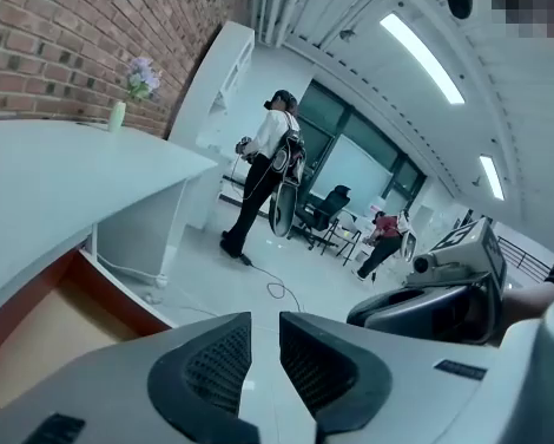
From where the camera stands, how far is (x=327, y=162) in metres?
3.542

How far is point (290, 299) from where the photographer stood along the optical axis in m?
1.523

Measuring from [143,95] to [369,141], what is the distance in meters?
4.145

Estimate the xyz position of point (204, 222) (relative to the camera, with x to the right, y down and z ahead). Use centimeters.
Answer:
(-77.2, 0.4, 180.8)

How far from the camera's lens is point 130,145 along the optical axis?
19.55 inches

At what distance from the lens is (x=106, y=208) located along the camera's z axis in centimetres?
18.1

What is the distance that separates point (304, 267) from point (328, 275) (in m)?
0.412

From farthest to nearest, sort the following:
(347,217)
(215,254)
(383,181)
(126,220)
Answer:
(383,181), (347,217), (215,254), (126,220)

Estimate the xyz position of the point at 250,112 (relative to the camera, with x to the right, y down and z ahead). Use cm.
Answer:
(-42.0, -181.2, 267.3)

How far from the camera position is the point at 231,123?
267.6 cm

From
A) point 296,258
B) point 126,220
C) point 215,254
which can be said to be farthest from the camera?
point 296,258

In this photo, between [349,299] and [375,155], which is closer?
[349,299]

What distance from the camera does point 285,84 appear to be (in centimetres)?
258.9

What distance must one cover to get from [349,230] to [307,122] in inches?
86.90

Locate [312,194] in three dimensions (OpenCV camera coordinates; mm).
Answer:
(766, -591, 3743)

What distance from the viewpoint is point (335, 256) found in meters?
3.269

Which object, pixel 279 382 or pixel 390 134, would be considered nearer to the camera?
pixel 279 382

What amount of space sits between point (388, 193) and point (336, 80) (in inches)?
107.14

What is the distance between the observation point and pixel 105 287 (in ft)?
0.854

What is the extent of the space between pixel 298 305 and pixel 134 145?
159.8 cm

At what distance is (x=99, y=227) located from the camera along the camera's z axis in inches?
28.09

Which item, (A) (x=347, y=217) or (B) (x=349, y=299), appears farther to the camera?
(A) (x=347, y=217)

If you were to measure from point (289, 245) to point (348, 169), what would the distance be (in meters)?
2.227
